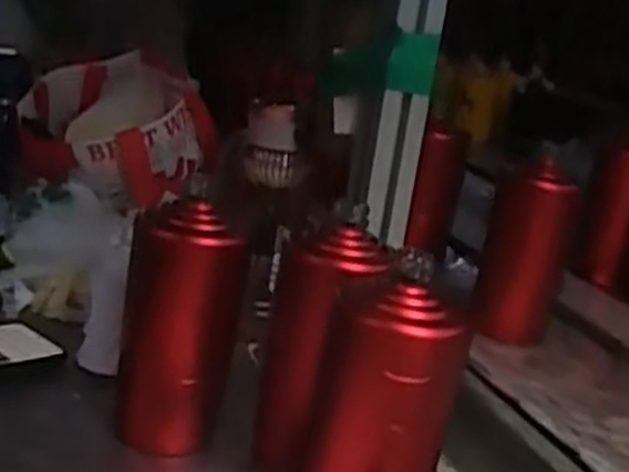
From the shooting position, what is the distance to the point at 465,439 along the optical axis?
768mm

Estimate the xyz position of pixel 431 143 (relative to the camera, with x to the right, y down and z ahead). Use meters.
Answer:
(0.145, -0.115, 1.092)

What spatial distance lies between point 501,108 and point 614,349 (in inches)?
70.55

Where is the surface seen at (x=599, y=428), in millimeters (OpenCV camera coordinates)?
(242, 163, 754)

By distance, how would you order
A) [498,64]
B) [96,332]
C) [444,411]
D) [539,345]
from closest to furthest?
[444,411] → [96,332] → [539,345] → [498,64]

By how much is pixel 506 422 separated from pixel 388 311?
0.698 ft

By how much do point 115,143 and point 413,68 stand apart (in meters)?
0.37

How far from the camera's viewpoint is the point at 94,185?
94.5 cm

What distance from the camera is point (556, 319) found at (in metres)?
0.97

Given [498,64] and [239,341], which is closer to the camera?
[239,341]

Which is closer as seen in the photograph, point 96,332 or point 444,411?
point 444,411

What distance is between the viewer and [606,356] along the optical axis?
3.012ft

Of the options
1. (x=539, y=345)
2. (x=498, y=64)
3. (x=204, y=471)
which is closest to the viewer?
(x=204, y=471)

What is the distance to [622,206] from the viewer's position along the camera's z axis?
1189mm

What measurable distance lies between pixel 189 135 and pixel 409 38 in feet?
1.23

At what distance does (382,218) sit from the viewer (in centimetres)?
77.2

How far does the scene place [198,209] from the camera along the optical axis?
2.082 feet

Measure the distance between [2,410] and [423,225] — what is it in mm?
652

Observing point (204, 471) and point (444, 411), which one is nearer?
point (444, 411)

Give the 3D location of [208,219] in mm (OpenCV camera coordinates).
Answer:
(-77, -12, 636)

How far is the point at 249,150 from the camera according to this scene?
91.2 cm

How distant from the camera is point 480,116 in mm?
2688

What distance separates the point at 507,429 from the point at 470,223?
0.59 meters
